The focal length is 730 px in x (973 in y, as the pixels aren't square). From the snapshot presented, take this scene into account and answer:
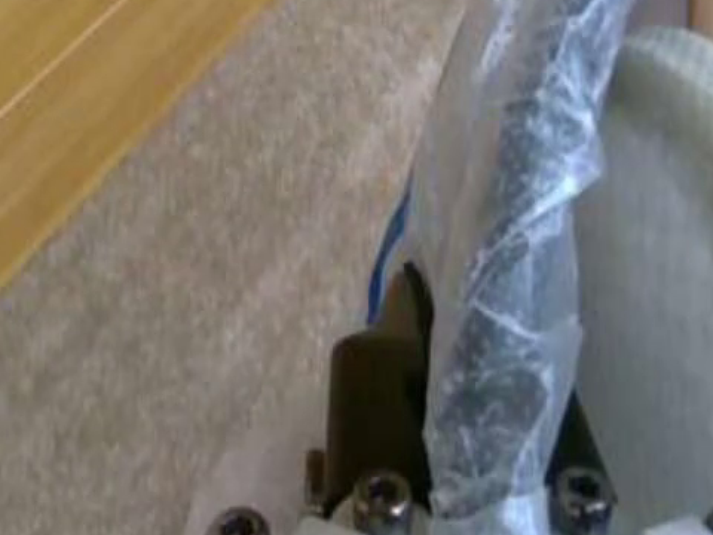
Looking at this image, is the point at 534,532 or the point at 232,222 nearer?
the point at 534,532

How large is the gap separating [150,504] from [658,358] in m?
0.305

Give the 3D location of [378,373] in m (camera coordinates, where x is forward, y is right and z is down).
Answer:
(0.124, 0.004, 0.014)

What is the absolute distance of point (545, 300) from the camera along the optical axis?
0.352 ft

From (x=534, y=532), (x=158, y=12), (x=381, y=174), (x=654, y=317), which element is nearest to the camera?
(x=534, y=532)

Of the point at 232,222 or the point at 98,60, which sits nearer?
the point at 98,60

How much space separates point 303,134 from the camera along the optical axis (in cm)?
48.8

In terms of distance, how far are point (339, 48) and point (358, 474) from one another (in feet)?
1.452

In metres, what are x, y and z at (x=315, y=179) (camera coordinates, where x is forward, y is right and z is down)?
(0.475, -0.027, -0.042)

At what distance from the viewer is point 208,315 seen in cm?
41.9

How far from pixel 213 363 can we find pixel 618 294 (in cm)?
31.2

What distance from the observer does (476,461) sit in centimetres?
10.3

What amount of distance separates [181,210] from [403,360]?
1.119ft

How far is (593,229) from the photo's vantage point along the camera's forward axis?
127 millimetres

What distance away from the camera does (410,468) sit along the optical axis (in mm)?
111

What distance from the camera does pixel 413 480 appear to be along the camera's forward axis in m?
0.109

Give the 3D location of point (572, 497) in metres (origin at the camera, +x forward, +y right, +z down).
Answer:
(0.103, 0.031, 0.025)

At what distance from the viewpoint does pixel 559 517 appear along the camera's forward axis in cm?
10.2

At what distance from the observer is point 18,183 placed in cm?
37.6

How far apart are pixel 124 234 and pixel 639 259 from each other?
362 millimetres

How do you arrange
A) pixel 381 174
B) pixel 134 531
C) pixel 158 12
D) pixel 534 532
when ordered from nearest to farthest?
1. pixel 534 532
2. pixel 134 531
3. pixel 158 12
4. pixel 381 174

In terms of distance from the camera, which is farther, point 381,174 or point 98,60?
point 381,174

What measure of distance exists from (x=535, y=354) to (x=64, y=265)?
1.198ft
